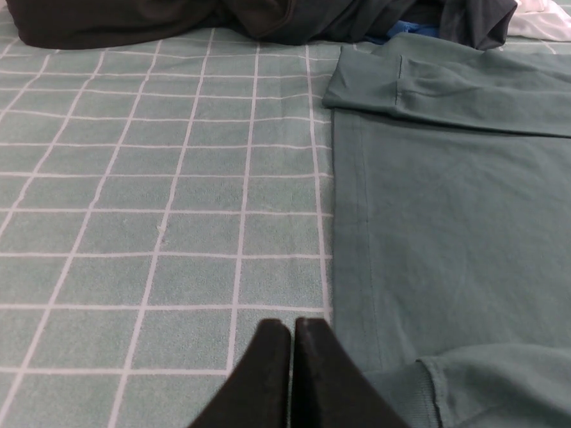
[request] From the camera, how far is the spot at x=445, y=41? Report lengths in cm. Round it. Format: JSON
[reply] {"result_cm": 53}
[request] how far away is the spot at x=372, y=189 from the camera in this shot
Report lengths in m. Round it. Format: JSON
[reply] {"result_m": 0.38}
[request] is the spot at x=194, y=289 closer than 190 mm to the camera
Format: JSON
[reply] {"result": false}
